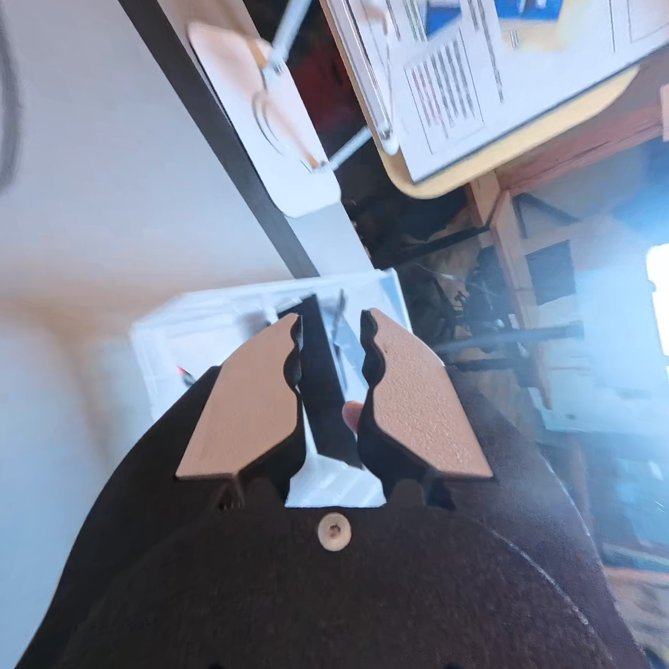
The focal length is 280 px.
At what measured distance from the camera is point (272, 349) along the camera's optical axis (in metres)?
0.102

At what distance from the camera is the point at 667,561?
314.4 centimetres

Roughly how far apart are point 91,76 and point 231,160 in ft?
0.422

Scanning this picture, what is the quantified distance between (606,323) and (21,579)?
0.656 meters

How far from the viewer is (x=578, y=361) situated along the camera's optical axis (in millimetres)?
4321

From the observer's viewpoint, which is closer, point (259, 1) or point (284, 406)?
point (284, 406)

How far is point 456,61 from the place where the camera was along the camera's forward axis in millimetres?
264

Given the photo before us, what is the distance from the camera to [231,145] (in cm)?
33.9

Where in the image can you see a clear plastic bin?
(217, 318)

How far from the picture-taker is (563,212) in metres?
2.470

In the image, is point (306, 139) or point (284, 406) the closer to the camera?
point (284, 406)

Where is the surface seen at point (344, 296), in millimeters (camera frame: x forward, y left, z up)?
(315, -11, 42)

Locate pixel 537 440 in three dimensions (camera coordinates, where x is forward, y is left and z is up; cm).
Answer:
(425.8, -308.4, -161.0)

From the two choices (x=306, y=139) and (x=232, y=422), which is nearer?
(x=232, y=422)

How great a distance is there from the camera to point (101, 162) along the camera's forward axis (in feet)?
0.779

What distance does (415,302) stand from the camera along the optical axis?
7.381 ft

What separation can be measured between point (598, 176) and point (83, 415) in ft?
10.995

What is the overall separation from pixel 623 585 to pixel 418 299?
1.934 m
